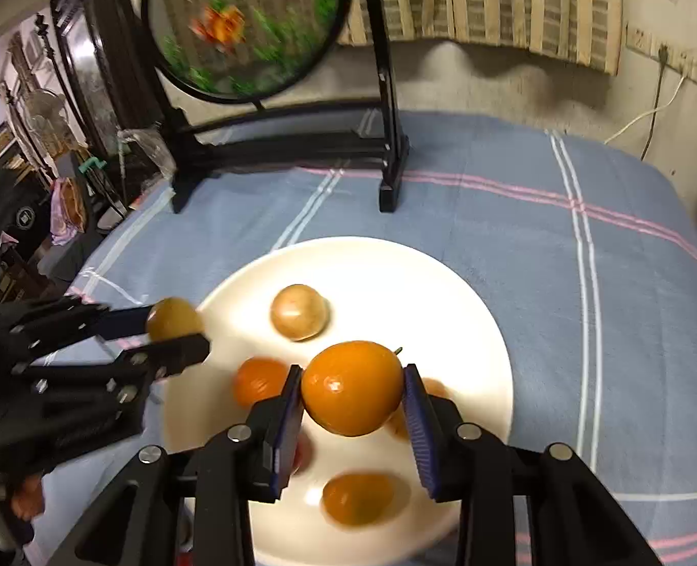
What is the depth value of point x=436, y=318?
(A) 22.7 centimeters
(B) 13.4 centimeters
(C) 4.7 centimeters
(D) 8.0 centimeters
A
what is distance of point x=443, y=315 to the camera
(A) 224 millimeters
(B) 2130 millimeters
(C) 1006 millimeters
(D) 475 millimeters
A
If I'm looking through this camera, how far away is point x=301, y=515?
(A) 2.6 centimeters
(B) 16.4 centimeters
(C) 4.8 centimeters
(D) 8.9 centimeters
B
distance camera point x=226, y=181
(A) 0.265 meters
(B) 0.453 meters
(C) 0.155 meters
B
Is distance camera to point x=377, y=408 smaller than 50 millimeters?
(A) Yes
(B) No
B
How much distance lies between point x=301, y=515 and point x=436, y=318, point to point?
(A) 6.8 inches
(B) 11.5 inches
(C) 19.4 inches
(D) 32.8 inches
A
